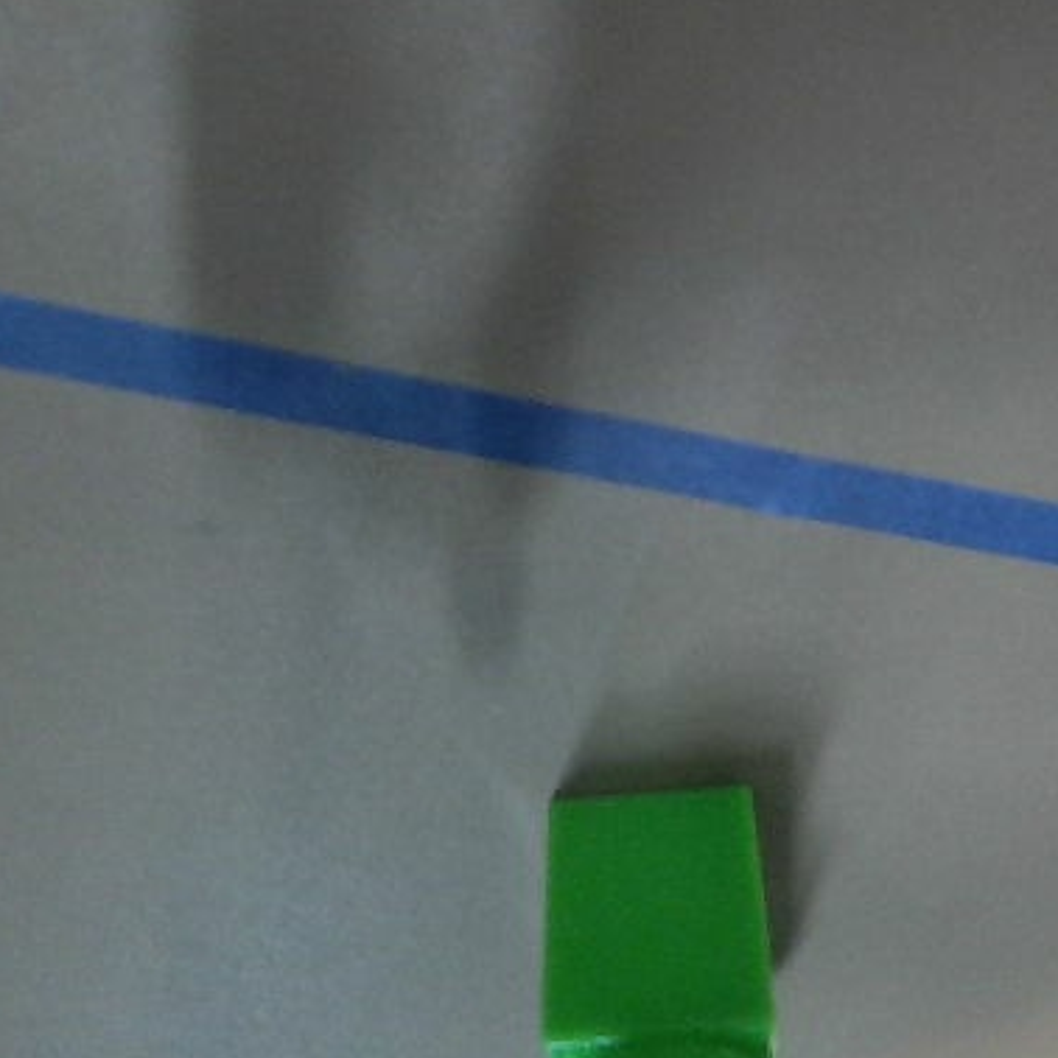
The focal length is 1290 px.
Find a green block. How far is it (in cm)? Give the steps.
Pixel: (659, 969)
Edge pixels: (547, 933), (765, 933)
Size in the image = 765 - 547 = 218 px
True size ~ 3.0 cm
Distance = focal length * true size / size in the image = 1290 * 3.0 / 218 = 17.8 cm
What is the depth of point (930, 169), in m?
0.135
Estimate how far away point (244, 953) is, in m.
0.219
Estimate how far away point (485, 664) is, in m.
0.178
